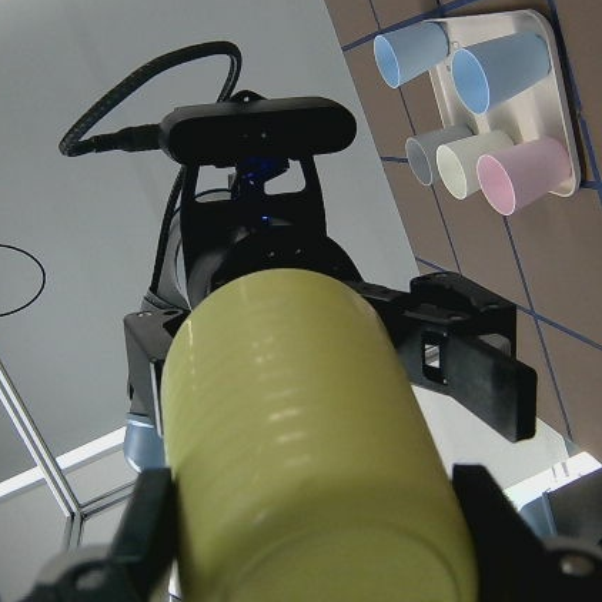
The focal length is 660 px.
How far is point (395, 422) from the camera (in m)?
0.14
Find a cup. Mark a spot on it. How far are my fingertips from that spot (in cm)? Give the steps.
Where the fingertips would meet: pixel (313, 503), depth ≈ 16.0 cm
Cup: pixel (497, 67), depth ≈ 69.9 cm
Ahead = object depth − fingertip depth = 69.9 − 16.0 = 53.9 cm
Right of the fingertips ≈ 23.1 cm
Down from the fingertips ≈ -25.9 cm
Straight-line distance = √(ahead² + right² + down²) = √(53.9² + 23.1² + (-25.9)²) = 64.1 cm
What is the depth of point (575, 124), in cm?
72.7
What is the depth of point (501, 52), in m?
0.71
